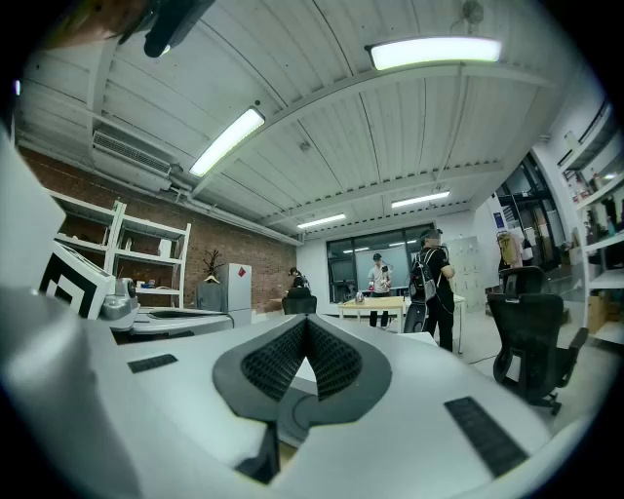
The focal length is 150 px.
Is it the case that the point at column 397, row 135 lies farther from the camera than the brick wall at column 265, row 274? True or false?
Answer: False
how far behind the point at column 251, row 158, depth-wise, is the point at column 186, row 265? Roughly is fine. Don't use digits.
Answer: Thirty-three centimetres
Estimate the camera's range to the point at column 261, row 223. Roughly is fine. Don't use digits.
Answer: Three hundred eighty-two centimetres
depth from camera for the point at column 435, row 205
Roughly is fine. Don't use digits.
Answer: Three hundred twenty-one centimetres
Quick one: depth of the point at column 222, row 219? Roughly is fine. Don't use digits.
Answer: Two hundred eighty-nine centimetres
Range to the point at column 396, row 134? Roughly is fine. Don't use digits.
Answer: One hundred fifty centimetres
